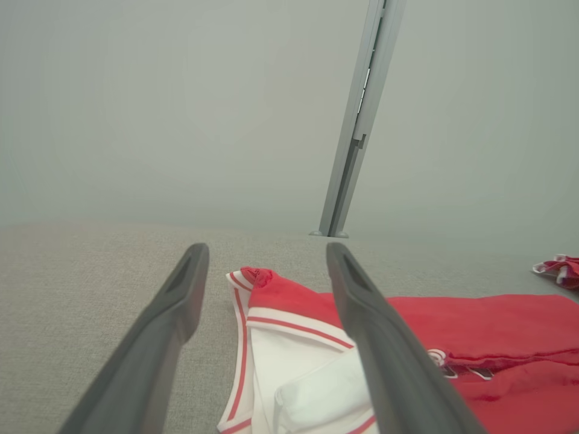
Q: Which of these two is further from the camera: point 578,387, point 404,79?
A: point 404,79
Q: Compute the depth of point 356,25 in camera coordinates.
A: 62.3 cm
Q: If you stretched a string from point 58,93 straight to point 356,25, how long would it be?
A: 62.5 cm
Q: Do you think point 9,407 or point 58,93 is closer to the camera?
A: point 9,407
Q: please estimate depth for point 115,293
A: 28.4 cm
